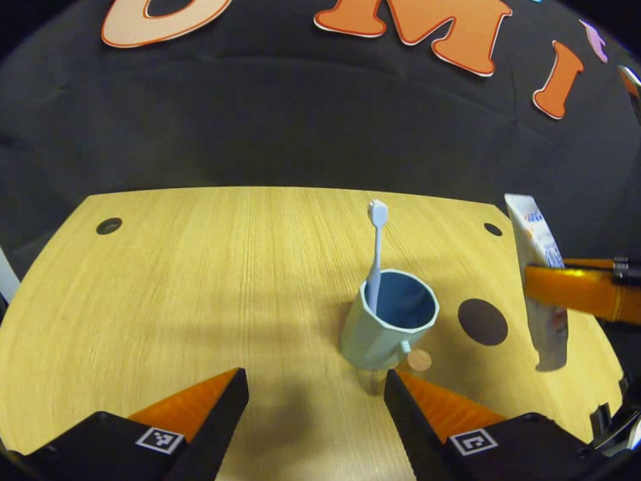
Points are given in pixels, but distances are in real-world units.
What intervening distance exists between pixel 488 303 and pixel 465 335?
0.105 m

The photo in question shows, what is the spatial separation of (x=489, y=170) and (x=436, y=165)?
0.168 m

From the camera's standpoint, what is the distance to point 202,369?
242 millimetres

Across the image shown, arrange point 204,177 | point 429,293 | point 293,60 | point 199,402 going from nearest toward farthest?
point 199,402
point 429,293
point 293,60
point 204,177

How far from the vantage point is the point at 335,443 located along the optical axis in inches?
7.62

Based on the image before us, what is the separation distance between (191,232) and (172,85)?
30.6 centimetres

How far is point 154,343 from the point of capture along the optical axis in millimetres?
251

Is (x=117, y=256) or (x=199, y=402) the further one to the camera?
(x=117, y=256)

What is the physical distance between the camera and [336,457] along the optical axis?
0.588 ft

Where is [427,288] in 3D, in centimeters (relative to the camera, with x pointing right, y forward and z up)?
(11.0, 25.7, -5.4)

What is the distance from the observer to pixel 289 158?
520 millimetres

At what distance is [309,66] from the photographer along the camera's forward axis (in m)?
0.377

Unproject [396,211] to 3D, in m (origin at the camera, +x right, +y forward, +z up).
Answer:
(0.169, 0.580, 0.075)

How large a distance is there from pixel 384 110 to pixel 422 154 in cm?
15.9

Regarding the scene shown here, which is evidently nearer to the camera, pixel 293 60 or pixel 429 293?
pixel 429 293

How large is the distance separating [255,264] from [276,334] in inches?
5.21

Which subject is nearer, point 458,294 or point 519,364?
point 519,364

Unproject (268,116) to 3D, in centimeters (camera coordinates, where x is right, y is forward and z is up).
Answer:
(-9.3, 44.0, 26.0)

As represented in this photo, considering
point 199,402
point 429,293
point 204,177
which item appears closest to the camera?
point 199,402

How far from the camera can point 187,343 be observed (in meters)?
0.263

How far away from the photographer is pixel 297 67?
14.73 inches

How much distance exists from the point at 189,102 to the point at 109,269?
0.346m

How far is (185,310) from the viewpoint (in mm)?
300
